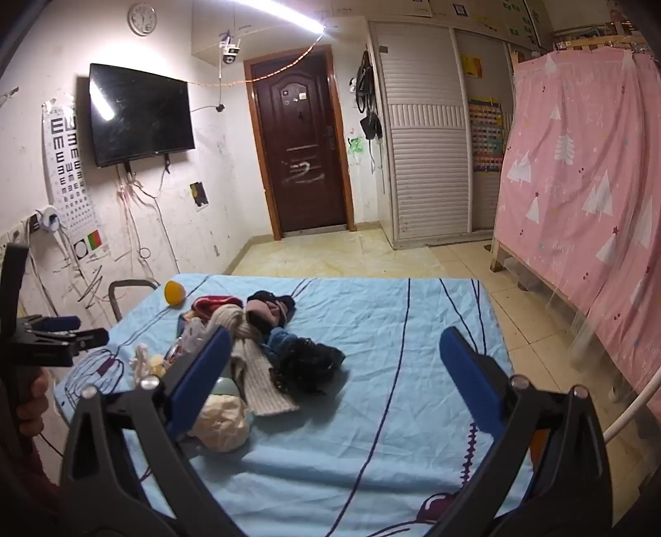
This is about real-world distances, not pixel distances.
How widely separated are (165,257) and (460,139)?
2.348 meters

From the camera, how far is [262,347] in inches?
9.30

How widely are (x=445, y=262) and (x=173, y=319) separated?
1921mm

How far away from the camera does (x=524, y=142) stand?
44.33 inches

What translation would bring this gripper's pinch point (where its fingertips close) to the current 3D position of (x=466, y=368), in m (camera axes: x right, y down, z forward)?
(0.049, 0.005, -0.048)

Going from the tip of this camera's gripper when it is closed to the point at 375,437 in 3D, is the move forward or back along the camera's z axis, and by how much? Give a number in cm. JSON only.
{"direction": "forward", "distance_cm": 3.4}

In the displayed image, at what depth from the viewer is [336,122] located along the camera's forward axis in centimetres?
227.9

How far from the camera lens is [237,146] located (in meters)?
2.350

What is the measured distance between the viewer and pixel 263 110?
89.39 inches

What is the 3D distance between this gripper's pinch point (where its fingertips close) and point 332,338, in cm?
15.9

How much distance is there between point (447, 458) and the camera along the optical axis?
0.431 feet

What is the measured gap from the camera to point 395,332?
27.3 centimetres

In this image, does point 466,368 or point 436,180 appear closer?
point 466,368

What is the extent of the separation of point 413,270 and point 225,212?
1758 mm

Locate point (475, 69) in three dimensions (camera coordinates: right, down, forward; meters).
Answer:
(1.234, -1.675, 1.497)

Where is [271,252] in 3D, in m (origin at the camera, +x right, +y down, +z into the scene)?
(-0.639, -0.080, 2.519)

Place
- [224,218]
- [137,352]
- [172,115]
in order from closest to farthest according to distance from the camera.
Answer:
[137,352]
[172,115]
[224,218]

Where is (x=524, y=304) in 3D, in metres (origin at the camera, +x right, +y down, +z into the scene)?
(1.196, 0.278, 1.256)

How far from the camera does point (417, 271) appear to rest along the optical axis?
5.990ft

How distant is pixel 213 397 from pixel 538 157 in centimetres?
169.2

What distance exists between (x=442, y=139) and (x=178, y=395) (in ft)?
7.224

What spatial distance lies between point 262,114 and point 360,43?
1279 millimetres

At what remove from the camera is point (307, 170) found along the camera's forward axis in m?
2.578

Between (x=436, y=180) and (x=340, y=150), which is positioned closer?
(x=436, y=180)

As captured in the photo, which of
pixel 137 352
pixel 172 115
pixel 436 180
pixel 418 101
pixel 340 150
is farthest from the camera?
pixel 340 150

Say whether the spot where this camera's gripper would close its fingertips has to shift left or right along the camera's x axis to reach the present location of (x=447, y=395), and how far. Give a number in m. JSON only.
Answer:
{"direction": "right", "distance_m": 0.099}

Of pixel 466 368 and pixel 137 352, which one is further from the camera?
pixel 137 352
